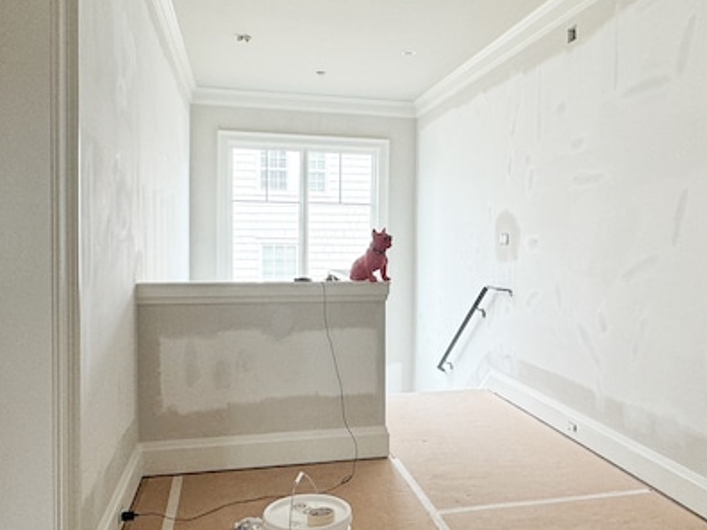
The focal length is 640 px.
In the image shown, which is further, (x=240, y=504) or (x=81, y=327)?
(x=240, y=504)

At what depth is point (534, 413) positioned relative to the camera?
14.6 ft

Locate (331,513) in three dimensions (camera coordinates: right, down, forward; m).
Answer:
(-0.07, 0.82, 2.13)

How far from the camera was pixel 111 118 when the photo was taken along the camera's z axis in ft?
9.40

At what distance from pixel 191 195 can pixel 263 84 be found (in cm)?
153

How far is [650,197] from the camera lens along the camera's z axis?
10.5 ft

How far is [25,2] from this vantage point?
188 centimetres

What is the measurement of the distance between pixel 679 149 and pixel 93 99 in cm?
262

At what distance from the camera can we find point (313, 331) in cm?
364

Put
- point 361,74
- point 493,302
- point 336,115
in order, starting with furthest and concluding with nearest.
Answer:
point 336,115
point 361,74
point 493,302

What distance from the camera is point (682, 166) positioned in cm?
296

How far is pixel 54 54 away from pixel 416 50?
4.06 meters

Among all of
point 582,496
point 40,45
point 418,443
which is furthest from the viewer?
point 418,443

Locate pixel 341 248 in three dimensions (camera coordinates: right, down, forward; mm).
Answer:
(-124, -202, 7962)

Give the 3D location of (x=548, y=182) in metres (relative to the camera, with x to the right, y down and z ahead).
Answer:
(1.38, -0.58, 4.34)

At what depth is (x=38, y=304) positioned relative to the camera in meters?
1.92

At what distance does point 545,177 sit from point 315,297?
193cm

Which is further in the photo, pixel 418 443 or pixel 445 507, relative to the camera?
pixel 418 443

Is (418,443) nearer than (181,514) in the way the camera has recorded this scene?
No

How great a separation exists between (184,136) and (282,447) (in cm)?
425

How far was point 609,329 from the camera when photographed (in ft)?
11.7

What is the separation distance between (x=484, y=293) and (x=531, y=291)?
0.89 m

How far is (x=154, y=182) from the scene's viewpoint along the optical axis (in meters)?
4.51
